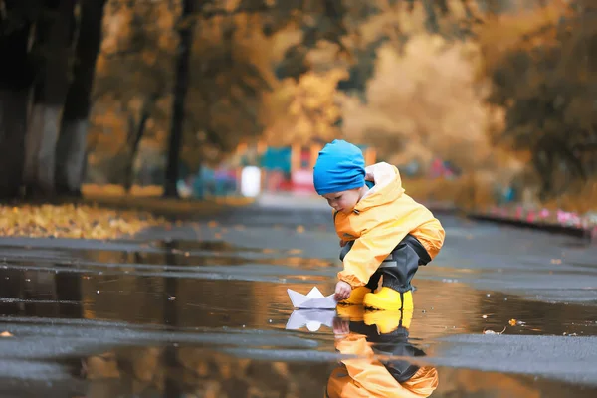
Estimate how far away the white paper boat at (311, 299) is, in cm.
1016.4
